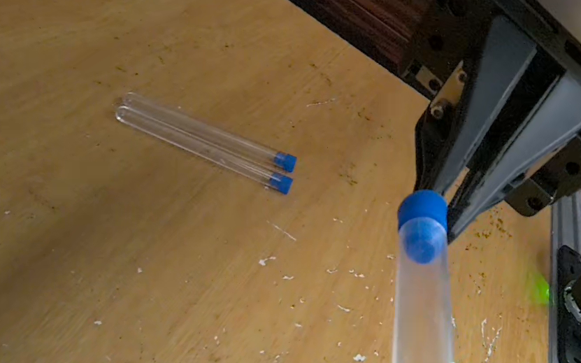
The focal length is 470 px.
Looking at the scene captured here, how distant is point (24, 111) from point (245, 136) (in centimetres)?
17.8

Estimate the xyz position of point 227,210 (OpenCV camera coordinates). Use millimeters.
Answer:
(-51, 26, 452)

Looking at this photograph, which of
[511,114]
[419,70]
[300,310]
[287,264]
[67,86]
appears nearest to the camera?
[511,114]

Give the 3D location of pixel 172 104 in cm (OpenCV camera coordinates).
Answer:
(-10.8, -6.9, 52.3)

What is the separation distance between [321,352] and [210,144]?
22.4 cm

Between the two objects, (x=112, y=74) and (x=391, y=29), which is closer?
(x=112, y=74)

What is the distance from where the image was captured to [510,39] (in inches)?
6.50

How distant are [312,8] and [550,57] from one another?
680 mm

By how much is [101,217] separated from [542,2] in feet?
1.132

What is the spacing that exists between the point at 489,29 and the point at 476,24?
15 millimetres

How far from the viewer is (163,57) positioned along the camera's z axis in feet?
1.873

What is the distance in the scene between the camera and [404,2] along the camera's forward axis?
2.398 ft

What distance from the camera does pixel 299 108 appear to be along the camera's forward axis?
1.957ft

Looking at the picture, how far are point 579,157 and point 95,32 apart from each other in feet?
1.667

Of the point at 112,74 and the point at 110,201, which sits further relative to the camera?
the point at 112,74

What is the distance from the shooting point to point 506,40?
0.165 m

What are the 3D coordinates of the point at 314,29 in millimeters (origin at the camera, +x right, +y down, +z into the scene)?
(44, -213, 748)

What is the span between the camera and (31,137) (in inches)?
17.42

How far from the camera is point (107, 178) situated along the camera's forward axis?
1.435 feet

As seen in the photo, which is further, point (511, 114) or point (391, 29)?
point (391, 29)

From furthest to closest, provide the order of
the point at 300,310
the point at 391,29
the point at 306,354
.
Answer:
the point at 391,29
the point at 300,310
the point at 306,354

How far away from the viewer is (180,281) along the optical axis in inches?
15.36

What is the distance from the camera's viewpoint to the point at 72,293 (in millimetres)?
361
